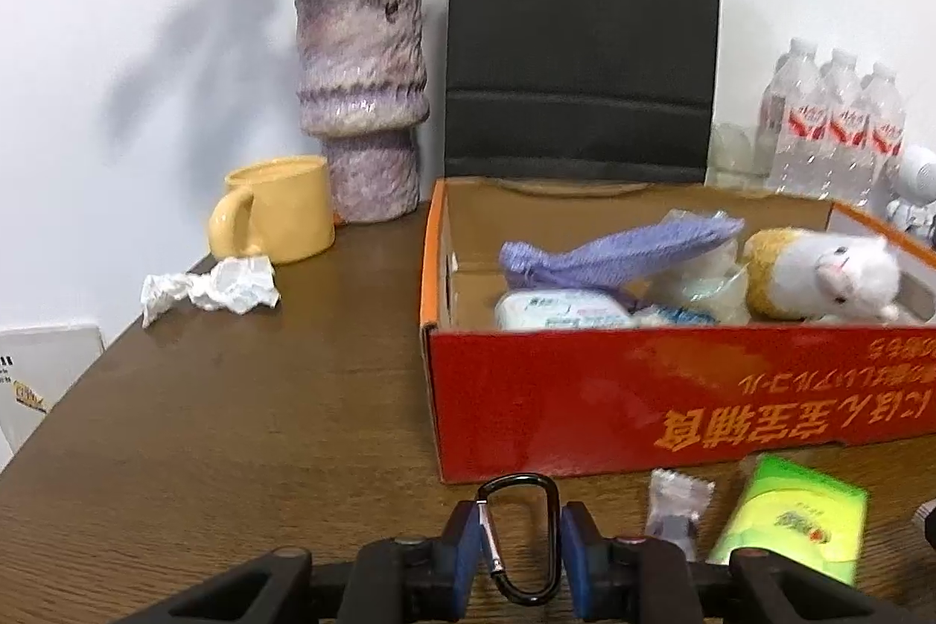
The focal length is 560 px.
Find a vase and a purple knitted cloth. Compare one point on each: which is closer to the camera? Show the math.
Vase: at (361, 93), depth ≈ 44.7 cm
Purple knitted cloth: at (696, 237), depth ≈ 27.5 cm
Comparison: 27.5 < 44.7
Closer to the camera: purple knitted cloth
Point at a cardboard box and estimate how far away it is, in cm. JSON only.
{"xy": [560, 402], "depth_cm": 20.0}
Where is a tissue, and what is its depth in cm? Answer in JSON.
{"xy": [237, 284], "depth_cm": 36.6}
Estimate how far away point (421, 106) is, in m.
0.489
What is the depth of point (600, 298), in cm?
27.4
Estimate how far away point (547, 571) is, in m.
0.183
